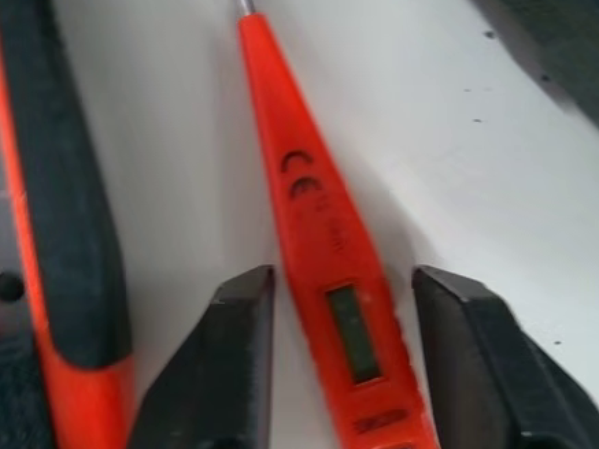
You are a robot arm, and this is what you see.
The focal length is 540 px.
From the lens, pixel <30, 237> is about 0.083 metres away.
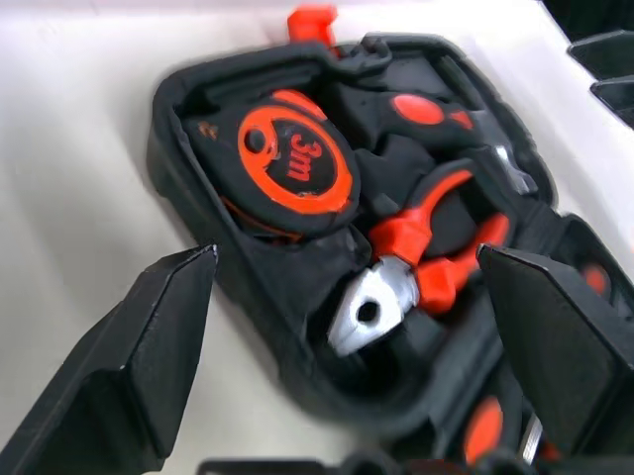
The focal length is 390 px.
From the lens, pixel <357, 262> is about 0.147 metres away.
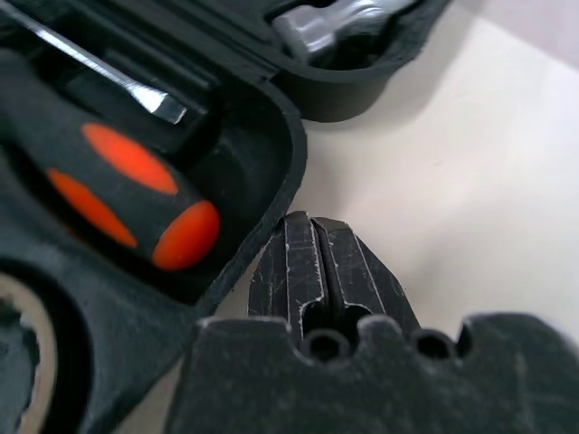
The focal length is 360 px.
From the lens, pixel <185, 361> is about 0.058 metres away.
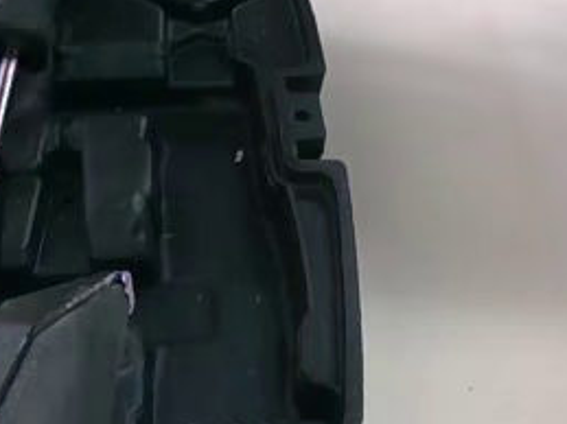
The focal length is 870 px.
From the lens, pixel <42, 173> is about 0.250 metres away.
